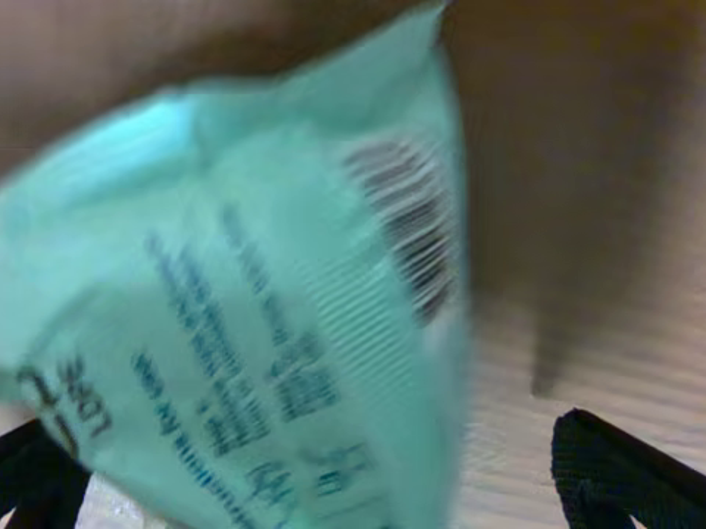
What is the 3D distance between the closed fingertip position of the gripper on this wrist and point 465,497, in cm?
5.0

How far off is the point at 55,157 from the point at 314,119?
1.31 inches

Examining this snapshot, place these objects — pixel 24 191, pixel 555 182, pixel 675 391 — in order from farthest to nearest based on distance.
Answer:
pixel 675 391, pixel 555 182, pixel 24 191

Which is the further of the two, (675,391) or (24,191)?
(675,391)

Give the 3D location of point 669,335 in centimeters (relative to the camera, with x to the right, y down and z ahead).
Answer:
(7.3, 1.6, 11.4)

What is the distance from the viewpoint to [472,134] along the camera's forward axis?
0.306 ft

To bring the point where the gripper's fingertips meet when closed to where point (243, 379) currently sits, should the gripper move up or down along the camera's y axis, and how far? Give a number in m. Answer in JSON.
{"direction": "up", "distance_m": 0.021}

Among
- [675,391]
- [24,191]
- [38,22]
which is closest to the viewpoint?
[24,191]

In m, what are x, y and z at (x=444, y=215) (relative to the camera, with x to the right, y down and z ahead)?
(0.013, -0.007, 0.068)

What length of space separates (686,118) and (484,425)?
7.7 cm

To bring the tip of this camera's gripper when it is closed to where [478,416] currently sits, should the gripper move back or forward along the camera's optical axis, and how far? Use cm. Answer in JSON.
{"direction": "forward", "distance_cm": 1.9}

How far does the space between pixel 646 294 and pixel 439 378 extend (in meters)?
0.073

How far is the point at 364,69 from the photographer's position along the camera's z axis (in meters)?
0.069

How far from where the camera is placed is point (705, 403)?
0.122 metres

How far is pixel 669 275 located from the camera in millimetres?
109

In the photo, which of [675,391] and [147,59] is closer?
[147,59]

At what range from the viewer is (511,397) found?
4.47 inches

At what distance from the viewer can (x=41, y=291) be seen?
4.9 cm

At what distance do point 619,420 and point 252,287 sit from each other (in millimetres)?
109

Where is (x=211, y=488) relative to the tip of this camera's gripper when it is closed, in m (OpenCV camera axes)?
(-0.010, -0.007, -0.038)

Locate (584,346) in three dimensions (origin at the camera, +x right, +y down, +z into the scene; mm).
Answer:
(52, 19, 112)

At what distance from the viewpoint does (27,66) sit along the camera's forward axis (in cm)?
7.8

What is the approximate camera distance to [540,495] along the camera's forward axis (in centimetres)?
12.4

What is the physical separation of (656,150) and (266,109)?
0.081m

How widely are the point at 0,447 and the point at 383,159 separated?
7.2cm

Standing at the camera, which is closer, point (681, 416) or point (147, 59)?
point (147, 59)

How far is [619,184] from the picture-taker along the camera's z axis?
0.101 meters
